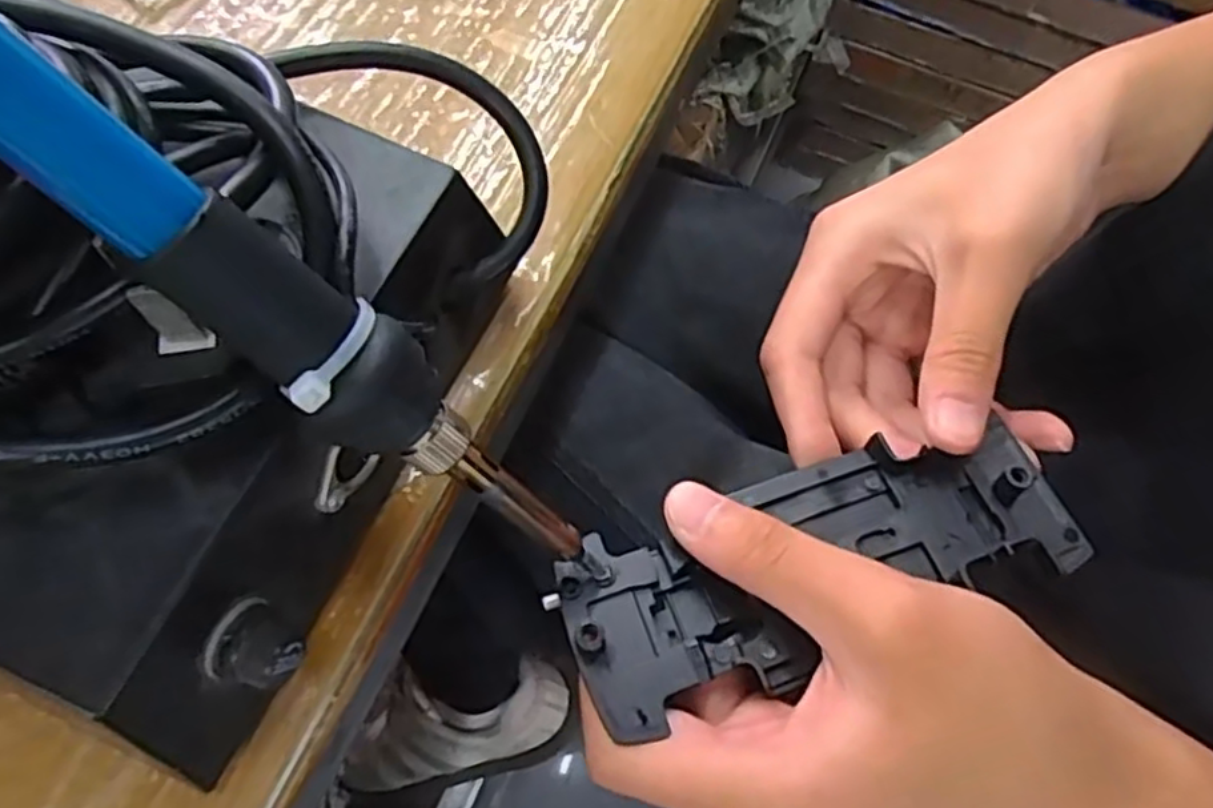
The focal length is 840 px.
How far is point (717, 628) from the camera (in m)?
0.20
